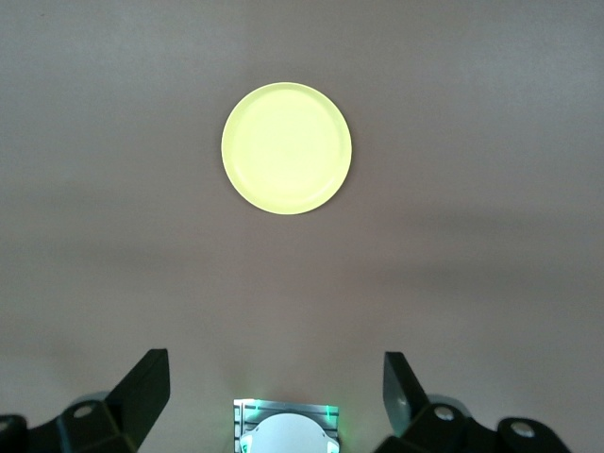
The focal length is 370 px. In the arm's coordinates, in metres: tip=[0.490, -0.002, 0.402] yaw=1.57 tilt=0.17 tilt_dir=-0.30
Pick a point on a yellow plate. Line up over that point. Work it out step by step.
Yellow plate: at (285, 147)
Going straight down, the gripper lands at: (307, 194)
Offset right in the picture ≈ -0.032 m
Offset up in the picture ≈ 0.069 m
Picture right, in the arm's axes = (cos(yaw), sin(yaw)) = (cos(1.57), sin(1.57)) = (0.001, 1.000)
Picture up, in the arm's axes = (-sin(yaw), cos(yaw)) = (-1.000, 0.001)
Move = offset right · picture right + offset up · picture up = -0.032 · (0.001, 1.000) + 0.069 · (-1.000, 0.001) = (-0.069, -0.032) m
Goal = tip + move = (0.490, -0.002) + (-0.069, -0.032) = (0.421, -0.034) m
Distance to move = √((-0.069)² + (-0.032)²) = 0.076 m
Lined up already (within 0.02 m)? 0.076 ≥ 0.02, so no
